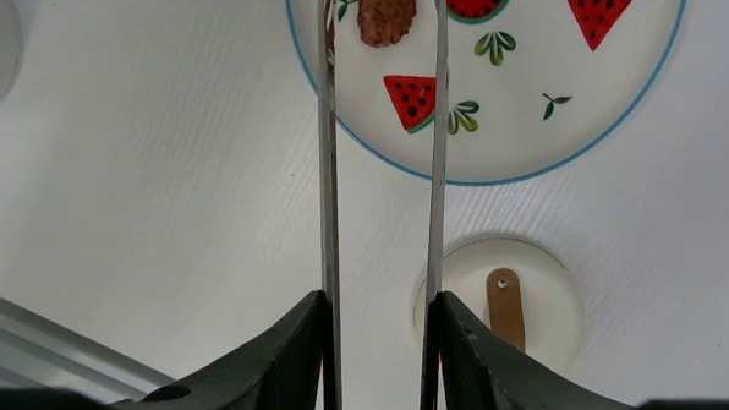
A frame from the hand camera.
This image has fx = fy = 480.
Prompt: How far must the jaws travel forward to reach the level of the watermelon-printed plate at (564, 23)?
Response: 0.172 m

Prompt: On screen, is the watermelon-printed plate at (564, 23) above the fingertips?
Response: yes

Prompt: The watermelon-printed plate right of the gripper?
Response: yes

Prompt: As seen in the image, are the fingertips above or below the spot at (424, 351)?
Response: above

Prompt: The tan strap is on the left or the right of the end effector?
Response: right

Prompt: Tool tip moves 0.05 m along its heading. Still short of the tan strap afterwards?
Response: yes

